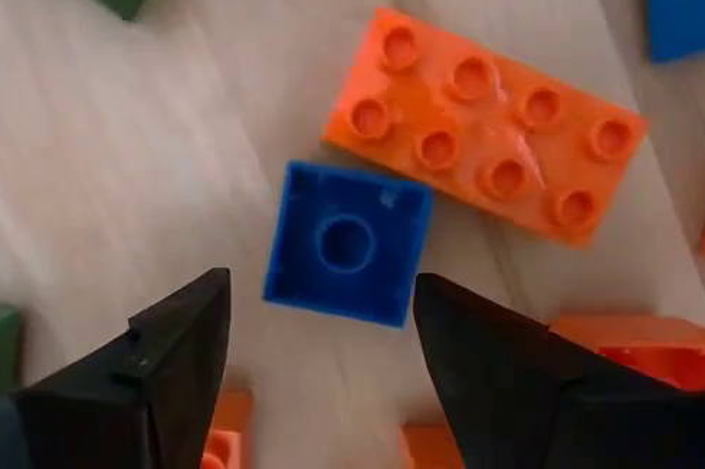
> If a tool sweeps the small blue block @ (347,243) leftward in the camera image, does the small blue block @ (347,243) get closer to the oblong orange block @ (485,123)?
no
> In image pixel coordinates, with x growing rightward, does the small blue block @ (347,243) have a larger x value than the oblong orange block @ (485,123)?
no
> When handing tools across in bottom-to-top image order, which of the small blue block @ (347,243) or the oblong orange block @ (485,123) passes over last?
the oblong orange block
